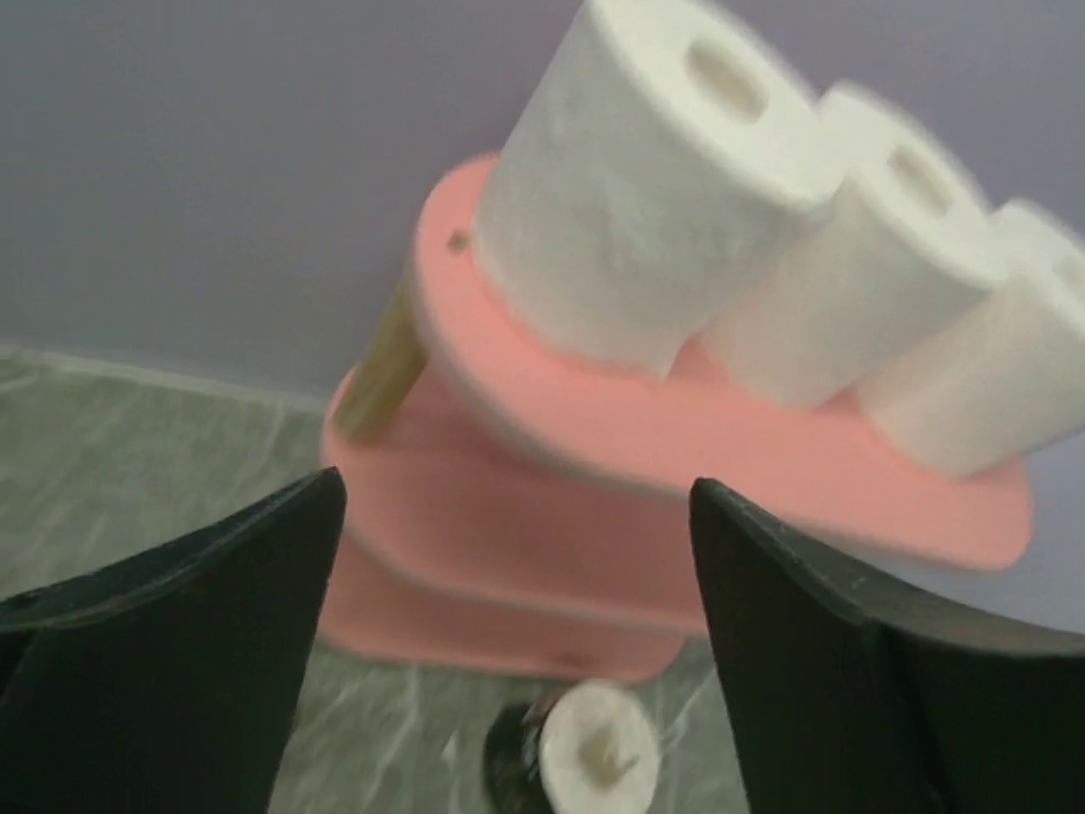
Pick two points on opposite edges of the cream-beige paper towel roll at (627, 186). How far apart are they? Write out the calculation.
True span ≈ 14.3 cm
Edge pixels: (509, 305), (767, 47)
Span in pixels = √((767 − 509)² + (305 − 47)²) = 365 px
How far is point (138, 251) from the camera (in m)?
0.434
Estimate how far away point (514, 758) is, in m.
0.478
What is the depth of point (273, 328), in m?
0.521
